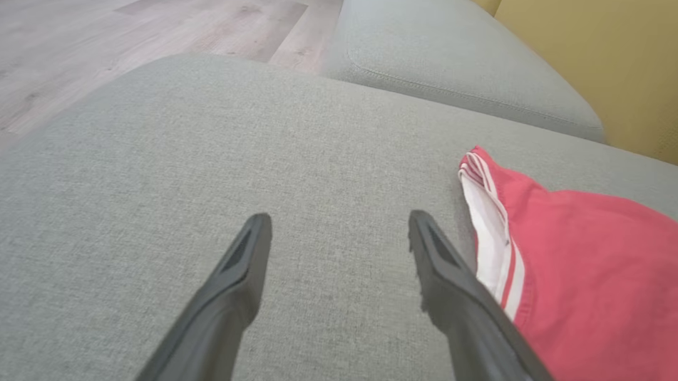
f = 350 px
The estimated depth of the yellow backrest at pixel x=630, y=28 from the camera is 28.2 inches.
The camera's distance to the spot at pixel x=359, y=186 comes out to 10.9 inches.
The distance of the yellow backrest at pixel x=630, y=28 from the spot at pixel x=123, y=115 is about 37.5 inches.
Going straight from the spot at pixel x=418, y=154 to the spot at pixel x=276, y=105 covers 6.0 inches.
